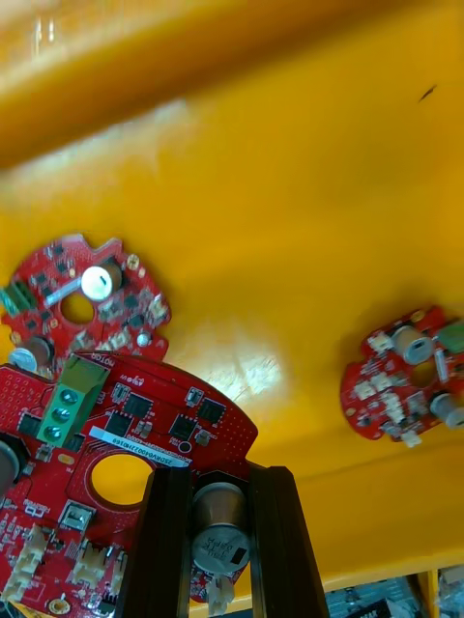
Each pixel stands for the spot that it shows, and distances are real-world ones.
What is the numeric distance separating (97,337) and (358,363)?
5.81 inches

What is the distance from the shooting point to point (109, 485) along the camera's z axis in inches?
10.49

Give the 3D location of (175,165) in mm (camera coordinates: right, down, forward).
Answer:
(-22, -64, 180)

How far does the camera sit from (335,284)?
0.682ft

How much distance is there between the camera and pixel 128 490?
0.883ft

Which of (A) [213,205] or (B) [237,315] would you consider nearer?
(A) [213,205]

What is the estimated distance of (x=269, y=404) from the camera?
243 mm

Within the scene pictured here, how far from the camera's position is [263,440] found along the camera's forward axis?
25.7 cm

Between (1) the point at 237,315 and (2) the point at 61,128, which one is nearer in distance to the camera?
(2) the point at 61,128

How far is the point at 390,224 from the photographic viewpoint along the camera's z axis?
0.194m

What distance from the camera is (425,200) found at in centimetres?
18.9

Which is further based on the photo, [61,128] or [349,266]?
[349,266]

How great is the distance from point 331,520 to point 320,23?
285mm

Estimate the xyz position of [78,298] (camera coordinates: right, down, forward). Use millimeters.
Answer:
(-78, 0, 206)

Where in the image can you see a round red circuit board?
(165, 416)

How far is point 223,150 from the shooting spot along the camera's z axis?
17.7 centimetres

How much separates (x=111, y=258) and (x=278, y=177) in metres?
0.092

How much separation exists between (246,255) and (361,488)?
0.614 ft
